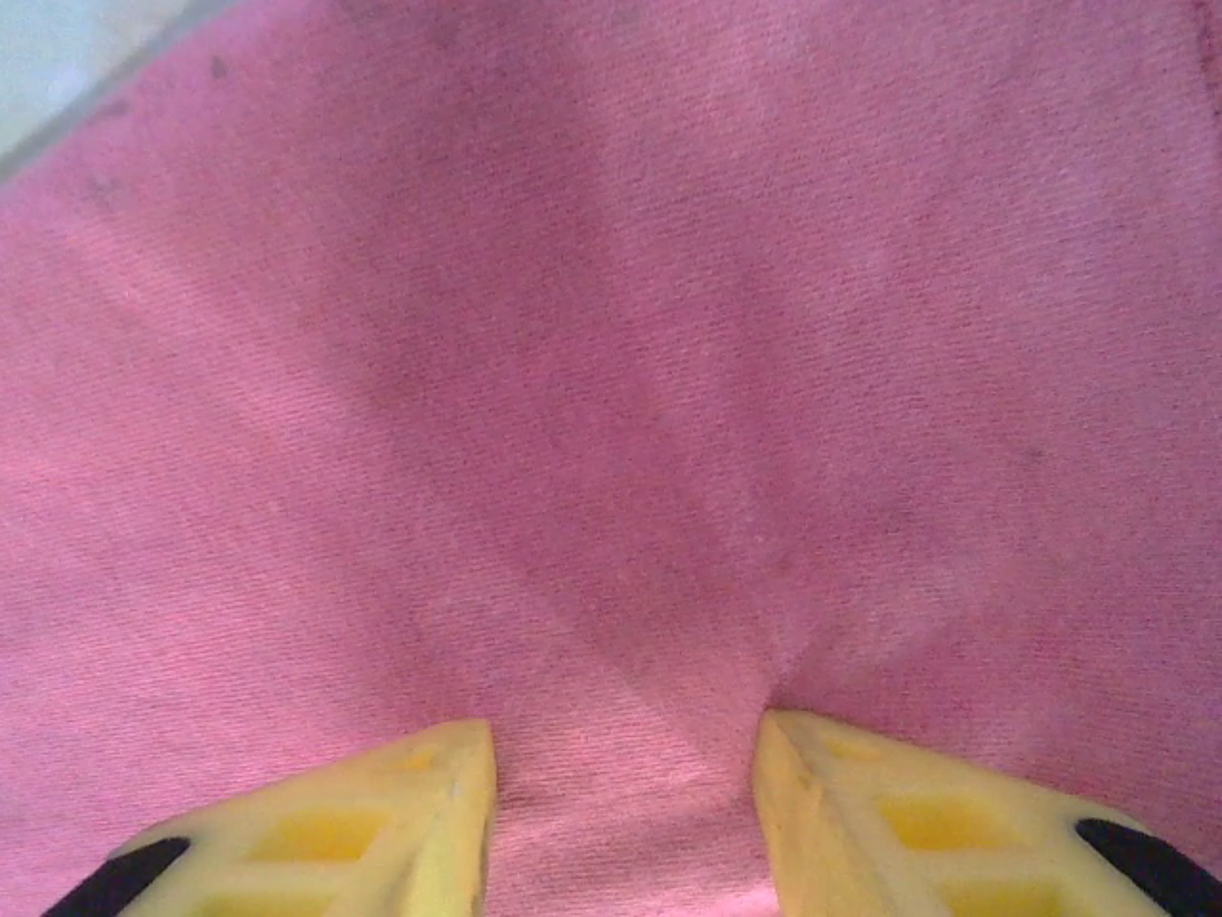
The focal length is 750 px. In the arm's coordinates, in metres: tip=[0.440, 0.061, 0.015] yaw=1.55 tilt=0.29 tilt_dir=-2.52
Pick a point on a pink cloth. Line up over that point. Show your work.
Pink cloth: pixel (613, 377)
Spot straight below the gripper: (630, 751)
Error right in the image ~ -0.001 m
Error up in the image ~ 0.047 m
Image right, in the arm's axes = (cos(yaw), sin(yaw)) = (cos(1.55), sin(1.55)) = (0.021, 1.000)
Image up, in the arm's axes = (-sin(yaw), cos(yaw)) = (-1.000, 0.021)
Move = error right * image right + error up * image up = -0.001 * (0.021, 1.000) + 0.047 * (-1.000, 0.021) = (-0.047, 0.000) m
New position = tip + move = (0.440, 0.061) + (-0.047, 0.000) = (0.393, 0.061) m
Distance to move = sqrt((-0.047)**2 + 0.000**2) = 0.047 m
Lined up already (within 0.02 m)? 0.047 >= 0.02, so no
